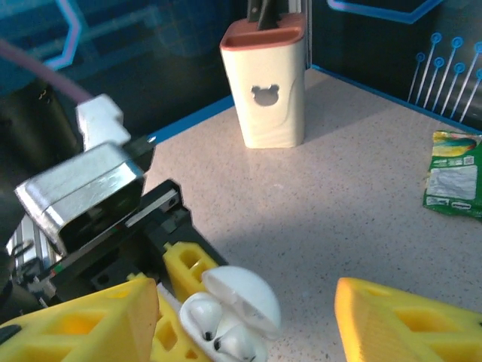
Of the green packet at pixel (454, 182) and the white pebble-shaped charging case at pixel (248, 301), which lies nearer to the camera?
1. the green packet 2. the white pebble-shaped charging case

2

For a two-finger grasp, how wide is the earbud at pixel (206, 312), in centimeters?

1.4 centimeters

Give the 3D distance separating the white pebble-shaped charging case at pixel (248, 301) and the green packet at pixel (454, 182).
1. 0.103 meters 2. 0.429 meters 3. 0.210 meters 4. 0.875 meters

2

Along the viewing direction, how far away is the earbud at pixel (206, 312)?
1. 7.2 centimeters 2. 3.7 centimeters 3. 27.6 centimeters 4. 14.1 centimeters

4

